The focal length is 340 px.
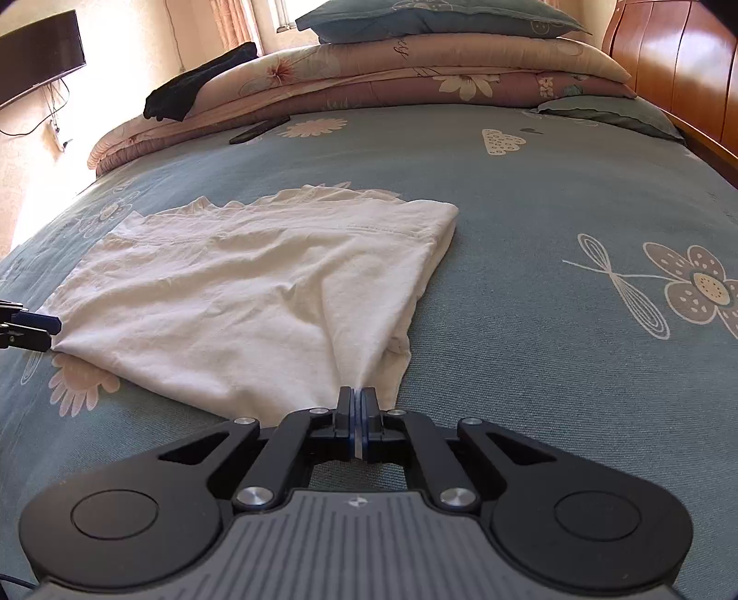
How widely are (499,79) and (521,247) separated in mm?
662

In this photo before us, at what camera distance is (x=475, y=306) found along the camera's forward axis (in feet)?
0.729

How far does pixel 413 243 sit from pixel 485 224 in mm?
88

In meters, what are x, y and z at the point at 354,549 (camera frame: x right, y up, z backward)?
(0.000, -0.035, -0.043)

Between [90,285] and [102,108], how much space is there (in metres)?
1.993

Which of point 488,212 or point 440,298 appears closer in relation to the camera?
point 440,298

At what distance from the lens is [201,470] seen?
61mm

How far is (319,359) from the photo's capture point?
19.5cm

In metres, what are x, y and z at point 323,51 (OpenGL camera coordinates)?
(-0.088, 0.677, -0.683)

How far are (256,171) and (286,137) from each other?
0.187m

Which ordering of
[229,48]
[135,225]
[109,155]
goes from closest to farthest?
[135,225]
[109,155]
[229,48]

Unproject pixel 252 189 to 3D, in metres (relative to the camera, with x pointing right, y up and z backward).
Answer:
(-0.146, 0.178, -0.440)

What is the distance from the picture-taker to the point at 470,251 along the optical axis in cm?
26.5

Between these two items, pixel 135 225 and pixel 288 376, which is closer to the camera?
pixel 288 376

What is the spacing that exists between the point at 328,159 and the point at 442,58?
0.472m

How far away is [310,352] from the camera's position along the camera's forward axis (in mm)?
200

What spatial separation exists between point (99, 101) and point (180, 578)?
2394mm

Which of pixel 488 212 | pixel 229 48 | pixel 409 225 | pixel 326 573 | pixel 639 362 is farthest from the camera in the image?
pixel 229 48

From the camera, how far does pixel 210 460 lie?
6.6 centimetres

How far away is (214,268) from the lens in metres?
0.298

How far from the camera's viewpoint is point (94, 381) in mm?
229

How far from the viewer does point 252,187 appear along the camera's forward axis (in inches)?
17.76

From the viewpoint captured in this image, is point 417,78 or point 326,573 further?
point 417,78
